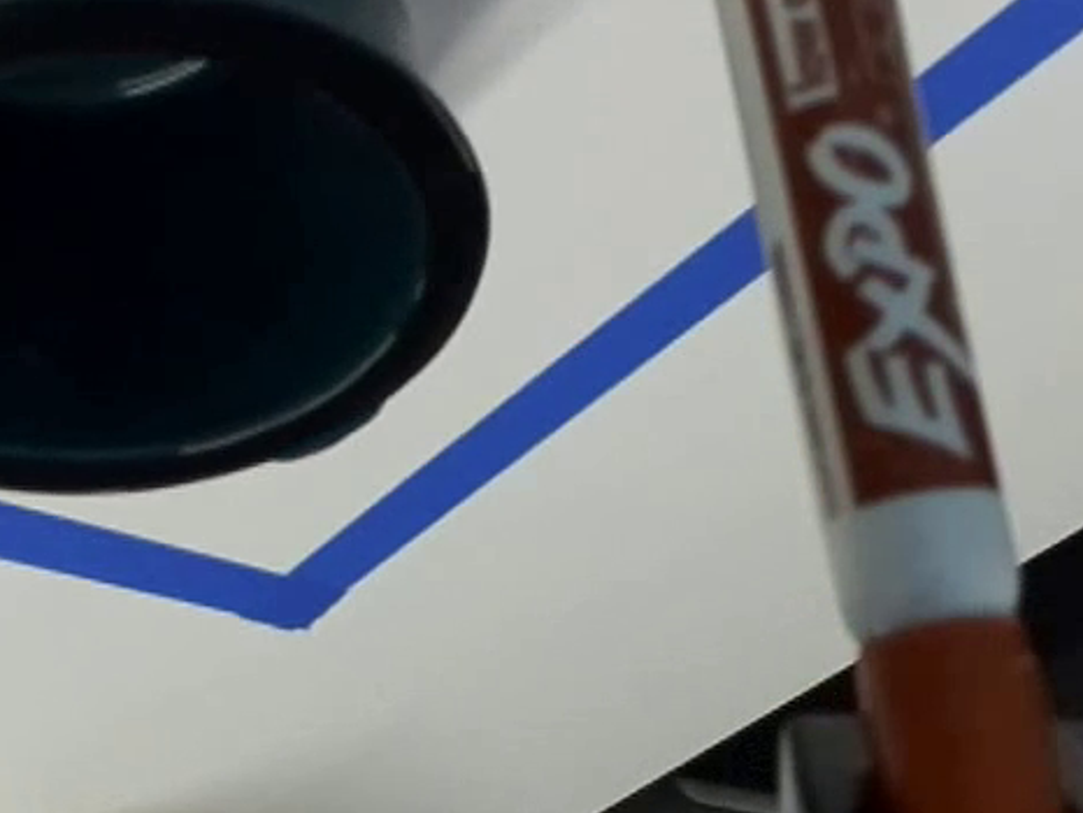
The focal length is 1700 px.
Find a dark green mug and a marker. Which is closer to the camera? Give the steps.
Dark green mug: pixel (101, 226), depth: about 29.2 cm
Marker: pixel (956, 714), depth: about 15.0 cm
Compare the depths: 15.0 < 29.2
Answer: marker
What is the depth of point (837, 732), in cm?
16.0
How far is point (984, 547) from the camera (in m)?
0.15
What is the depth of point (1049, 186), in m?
0.43
